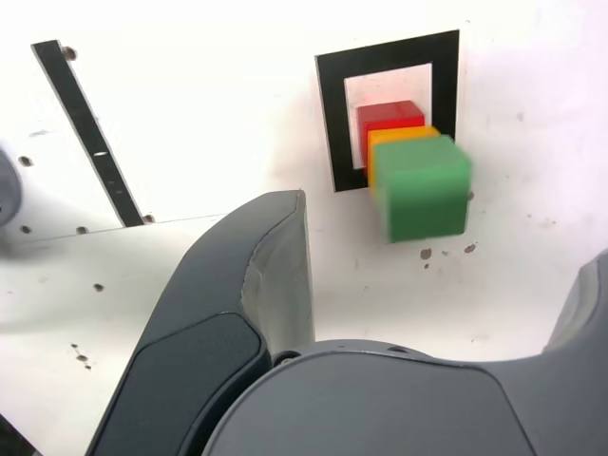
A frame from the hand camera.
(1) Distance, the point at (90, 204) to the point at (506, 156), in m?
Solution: 0.347
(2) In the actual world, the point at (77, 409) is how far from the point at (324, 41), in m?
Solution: 0.526
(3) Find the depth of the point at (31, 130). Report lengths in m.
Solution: 0.284
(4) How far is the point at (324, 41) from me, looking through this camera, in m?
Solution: 0.250
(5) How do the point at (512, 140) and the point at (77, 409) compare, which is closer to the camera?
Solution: point at (512, 140)
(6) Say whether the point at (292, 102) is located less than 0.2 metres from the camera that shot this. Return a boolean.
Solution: False
